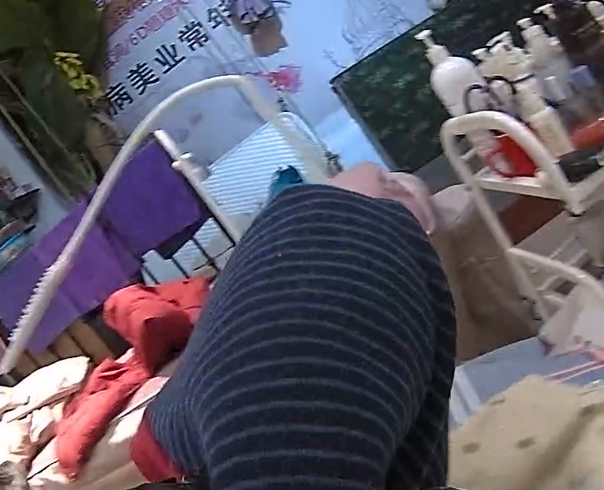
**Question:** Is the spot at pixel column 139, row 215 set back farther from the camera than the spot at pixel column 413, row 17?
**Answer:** no

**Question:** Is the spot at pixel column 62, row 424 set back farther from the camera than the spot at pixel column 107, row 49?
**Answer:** no

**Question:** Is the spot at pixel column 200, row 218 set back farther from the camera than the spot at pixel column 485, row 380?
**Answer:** yes

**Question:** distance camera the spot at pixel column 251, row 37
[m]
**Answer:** Approximately 3.70 m.

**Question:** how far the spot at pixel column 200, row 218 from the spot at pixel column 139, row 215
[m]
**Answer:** Roughly 0.23 m.

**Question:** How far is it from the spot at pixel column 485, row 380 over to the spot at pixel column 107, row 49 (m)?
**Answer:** Best guess: 3.81 m.

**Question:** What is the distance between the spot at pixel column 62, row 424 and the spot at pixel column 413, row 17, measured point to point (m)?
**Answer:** The distance is about 3.30 m.

